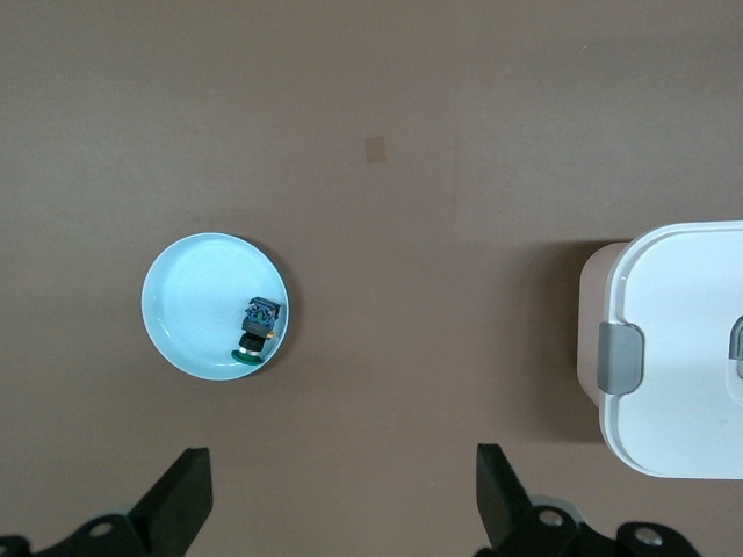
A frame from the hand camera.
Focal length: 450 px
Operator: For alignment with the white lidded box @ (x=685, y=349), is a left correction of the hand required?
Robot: Nope.
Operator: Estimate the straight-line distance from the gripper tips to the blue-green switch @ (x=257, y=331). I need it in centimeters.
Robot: Roughly 40.0 cm.
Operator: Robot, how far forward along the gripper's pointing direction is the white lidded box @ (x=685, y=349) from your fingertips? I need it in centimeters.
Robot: Roughly 23.4 cm.
